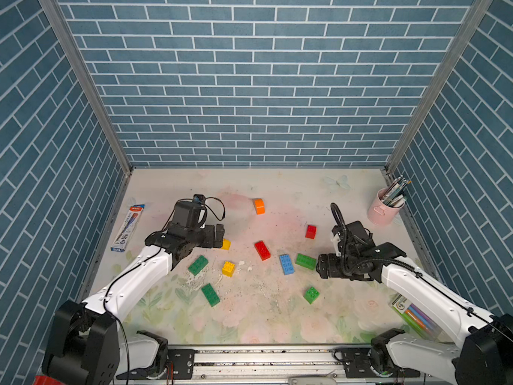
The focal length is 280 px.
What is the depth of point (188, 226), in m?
0.67
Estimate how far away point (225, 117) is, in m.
1.08
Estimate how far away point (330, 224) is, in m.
1.06
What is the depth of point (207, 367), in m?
0.76
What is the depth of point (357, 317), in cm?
83.5
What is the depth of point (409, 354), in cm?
59.0
